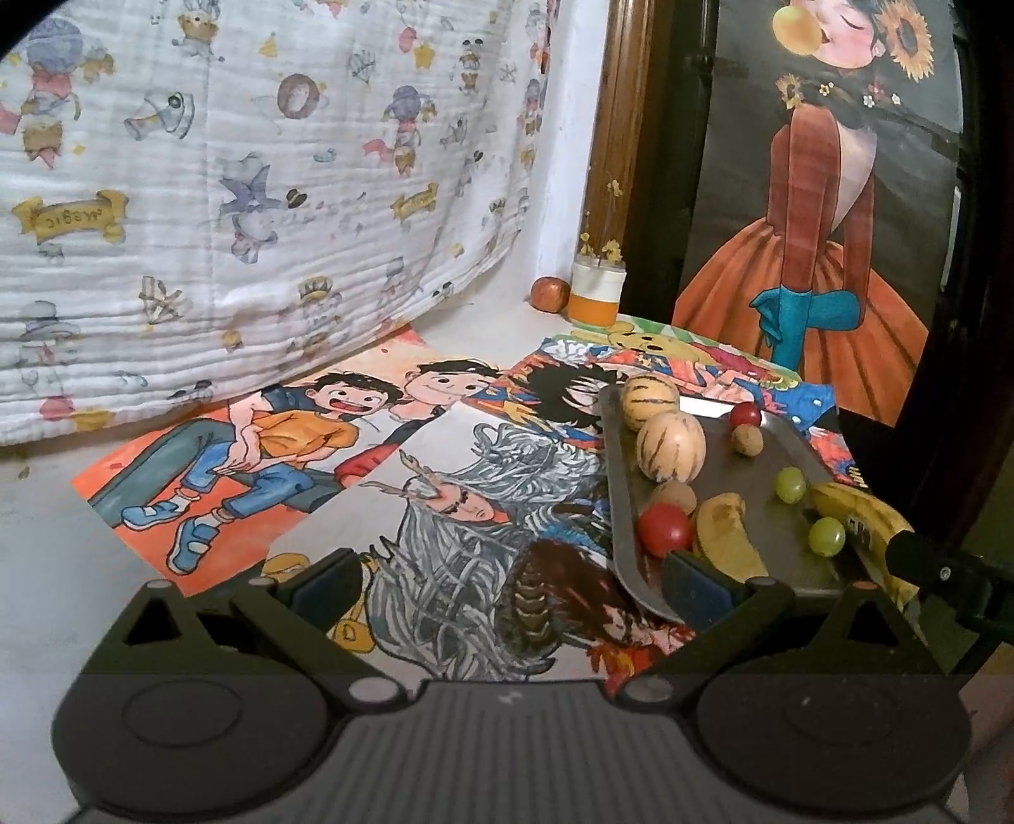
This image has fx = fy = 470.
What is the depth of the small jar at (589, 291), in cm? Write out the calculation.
Physical size ≈ 7.7 cm
Edges: (571, 288), (620, 297)
Size in the image = √((620 - 571)² + (297 - 288)²) = 50 px
Distance = focal length × physical size / size in the image = 470 × 7.7 / 50 = 72.4 cm
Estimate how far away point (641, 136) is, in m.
0.665
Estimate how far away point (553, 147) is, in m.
0.700
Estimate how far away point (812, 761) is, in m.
0.037
